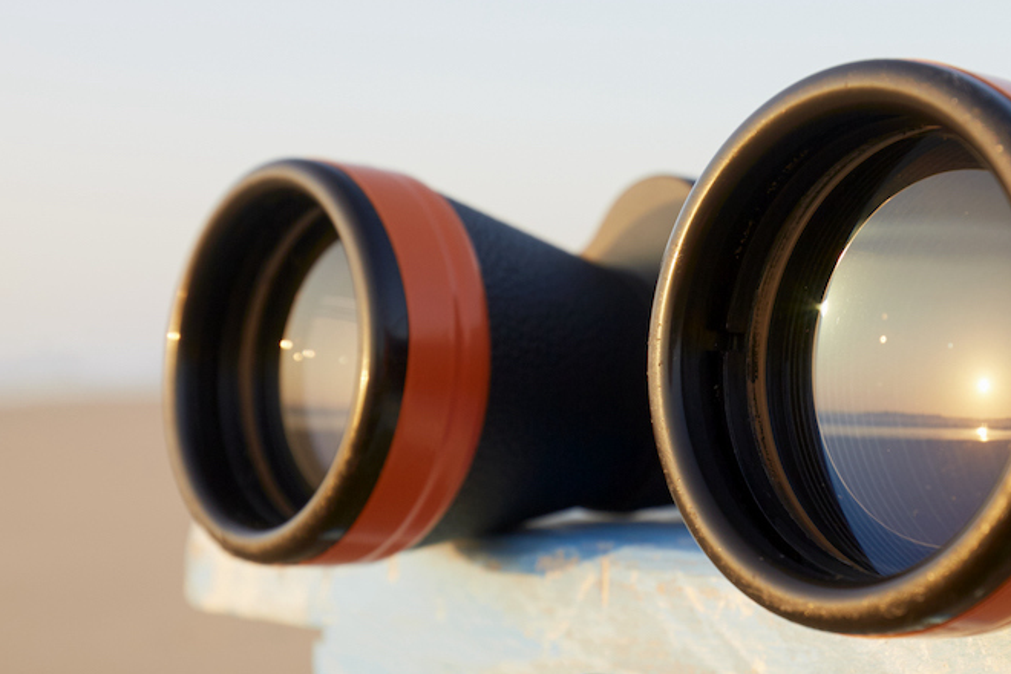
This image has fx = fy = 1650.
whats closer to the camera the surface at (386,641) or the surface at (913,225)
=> the surface at (913,225)
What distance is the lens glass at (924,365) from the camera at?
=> around 8.0 inches
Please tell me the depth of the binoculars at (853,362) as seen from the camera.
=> around 8.2 inches
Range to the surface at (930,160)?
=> around 8.0 inches
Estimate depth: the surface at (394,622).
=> around 11.4 inches
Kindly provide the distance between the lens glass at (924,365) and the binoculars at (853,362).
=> around 0.4 inches
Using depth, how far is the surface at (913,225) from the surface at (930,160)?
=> around 0.3 inches
